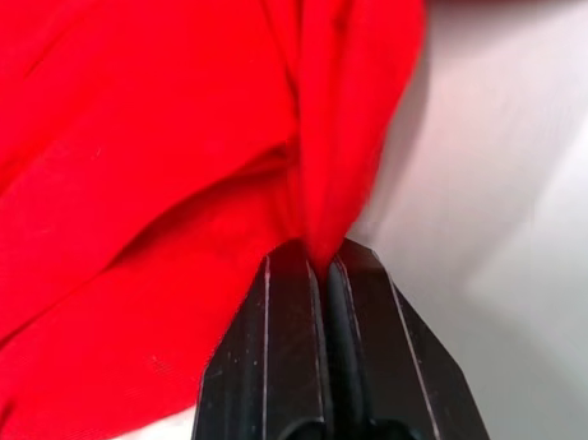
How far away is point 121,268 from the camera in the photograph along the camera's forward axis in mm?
106

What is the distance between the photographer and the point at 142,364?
0.102 metres

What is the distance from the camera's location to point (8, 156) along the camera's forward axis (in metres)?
0.117

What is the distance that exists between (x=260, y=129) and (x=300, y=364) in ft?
0.160

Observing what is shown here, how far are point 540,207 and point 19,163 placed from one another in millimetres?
114

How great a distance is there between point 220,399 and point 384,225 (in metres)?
0.048

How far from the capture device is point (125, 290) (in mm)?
104

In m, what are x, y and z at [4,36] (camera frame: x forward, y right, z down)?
(0.137, -0.082, -0.052)

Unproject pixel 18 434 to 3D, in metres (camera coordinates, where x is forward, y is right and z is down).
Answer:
(0.108, -0.060, 0.046)

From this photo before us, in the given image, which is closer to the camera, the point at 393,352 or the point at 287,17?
the point at 393,352

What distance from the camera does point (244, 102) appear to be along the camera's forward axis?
0.097 metres

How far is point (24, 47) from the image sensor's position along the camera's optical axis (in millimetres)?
131

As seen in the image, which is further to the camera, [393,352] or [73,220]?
[73,220]

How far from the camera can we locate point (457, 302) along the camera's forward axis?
0.088 m

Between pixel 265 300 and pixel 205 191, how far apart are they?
36 millimetres

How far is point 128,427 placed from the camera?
0.338ft

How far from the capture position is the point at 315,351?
0.063 metres

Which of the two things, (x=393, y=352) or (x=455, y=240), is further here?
(x=455, y=240)

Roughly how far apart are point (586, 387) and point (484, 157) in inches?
1.60

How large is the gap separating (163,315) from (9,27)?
0.099 metres

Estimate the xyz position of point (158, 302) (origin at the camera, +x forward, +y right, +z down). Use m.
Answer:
(0.102, -0.028, 0.017)
